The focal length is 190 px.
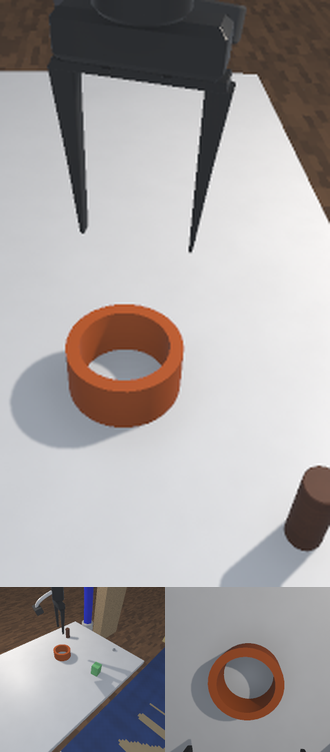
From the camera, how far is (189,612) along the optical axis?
0.271 meters

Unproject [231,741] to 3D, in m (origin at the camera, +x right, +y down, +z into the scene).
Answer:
(-0.027, 0.125, 0.318)

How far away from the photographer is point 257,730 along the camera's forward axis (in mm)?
308

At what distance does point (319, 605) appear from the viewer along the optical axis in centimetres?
25.4

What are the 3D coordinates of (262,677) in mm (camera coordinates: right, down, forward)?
(23, 12, 285)

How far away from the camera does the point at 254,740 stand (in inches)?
12.35

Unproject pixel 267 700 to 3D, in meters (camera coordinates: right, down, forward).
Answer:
(0.028, 0.043, 0.254)

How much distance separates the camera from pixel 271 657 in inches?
8.98

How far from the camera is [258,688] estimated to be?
290mm

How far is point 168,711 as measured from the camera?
1.027ft

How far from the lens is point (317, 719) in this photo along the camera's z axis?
29.5cm

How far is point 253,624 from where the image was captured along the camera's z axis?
0.876 feet
